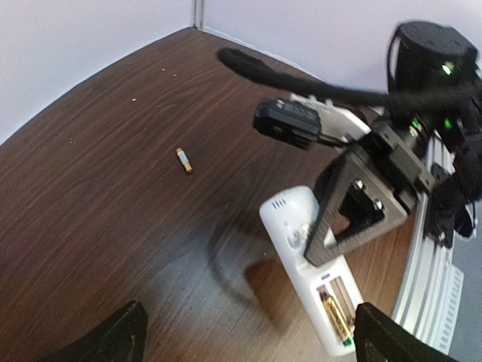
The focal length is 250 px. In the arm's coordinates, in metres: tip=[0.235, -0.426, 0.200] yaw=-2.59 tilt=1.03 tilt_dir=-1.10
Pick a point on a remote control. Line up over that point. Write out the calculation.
Remote control: at (295, 227)
Spot straight below the gripper: (225, 333)
Error right in the image ~ 0.040 m
Error up in the image ~ 0.069 m
Image right, in the arm's axes = (cos(yaw), sin(yaw)) = (cos(-2.59), sin(-2.59)) = (-0.852, -0.524)
Image up, in the arm's axes = (-sin(yaw), cos(yaw)) = (0.524, -0.852)
Move = error right * image right + error up * image up = 0.040 * (-0.852, -0.524) + 0.069 * (0.524, -0.852) = (0.002, -0.080) m
Target = tip + move = (0.235, -0.426) + (0.002, -0.080) = (0.237, -0.506) m
Distance to move = sqrt(0.002**2 + (-0.080)**2) = 0.080 m
Already lined up (within 0.02 m)? 0.080 >= 0.02, so no
